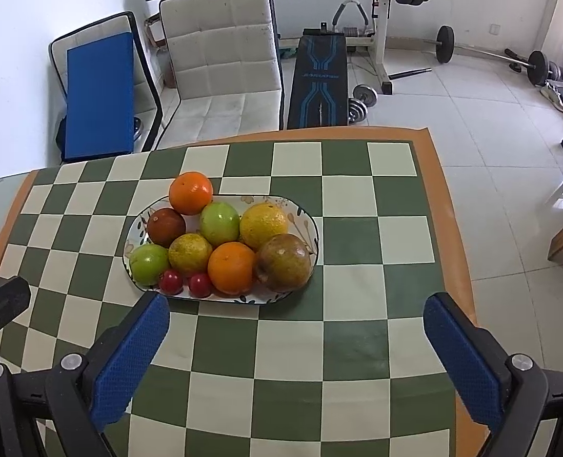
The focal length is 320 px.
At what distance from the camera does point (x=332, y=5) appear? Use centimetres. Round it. 171 centimetres
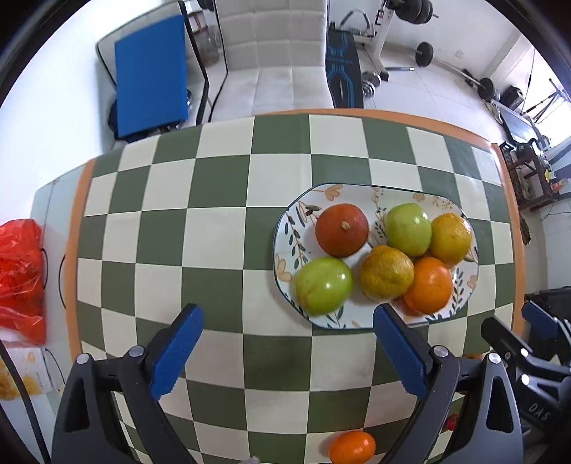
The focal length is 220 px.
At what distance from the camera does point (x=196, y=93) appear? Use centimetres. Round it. 67 centimetres
